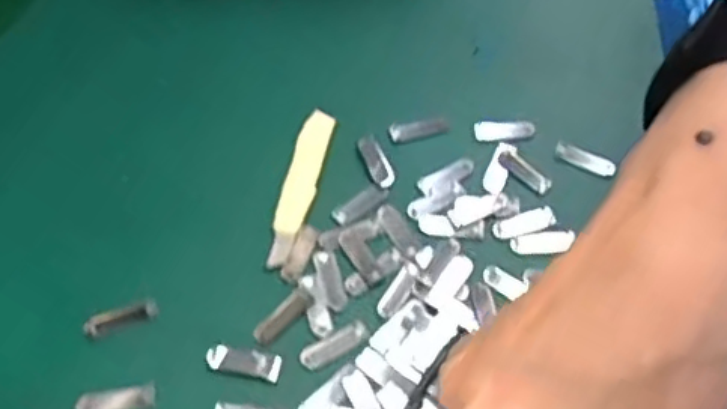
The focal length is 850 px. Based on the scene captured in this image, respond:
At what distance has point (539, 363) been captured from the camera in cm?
19.3

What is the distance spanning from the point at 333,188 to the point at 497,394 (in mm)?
194

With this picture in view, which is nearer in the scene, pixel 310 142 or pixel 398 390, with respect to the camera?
pixel 398 390

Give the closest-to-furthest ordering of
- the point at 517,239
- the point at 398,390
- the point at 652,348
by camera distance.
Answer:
the point at 652,348 < the point at 398,390 < the point at 517,239

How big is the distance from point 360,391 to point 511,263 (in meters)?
0.084

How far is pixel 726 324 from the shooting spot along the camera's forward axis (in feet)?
0.618

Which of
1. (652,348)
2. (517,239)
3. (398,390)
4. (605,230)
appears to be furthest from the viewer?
(517,239)

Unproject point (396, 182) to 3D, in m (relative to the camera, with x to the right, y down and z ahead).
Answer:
(0.015, -0.010, 0.378)

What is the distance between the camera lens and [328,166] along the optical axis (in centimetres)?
38.5

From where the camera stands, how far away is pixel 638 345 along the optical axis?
7.37 inches

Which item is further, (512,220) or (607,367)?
(512,220)

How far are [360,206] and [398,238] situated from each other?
23 mm

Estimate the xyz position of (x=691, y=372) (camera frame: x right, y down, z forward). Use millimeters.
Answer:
(73, 38, 188)

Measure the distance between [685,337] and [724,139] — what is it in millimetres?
51

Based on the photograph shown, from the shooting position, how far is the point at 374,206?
371 millimetres

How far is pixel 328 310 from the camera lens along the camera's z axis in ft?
1.129

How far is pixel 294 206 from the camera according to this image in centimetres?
36.9

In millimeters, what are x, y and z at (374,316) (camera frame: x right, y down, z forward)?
(4, 45, 341)

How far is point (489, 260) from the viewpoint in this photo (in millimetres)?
356

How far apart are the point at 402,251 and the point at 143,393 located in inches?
4.56

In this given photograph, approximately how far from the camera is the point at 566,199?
0.372 meters

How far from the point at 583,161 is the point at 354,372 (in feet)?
0.474
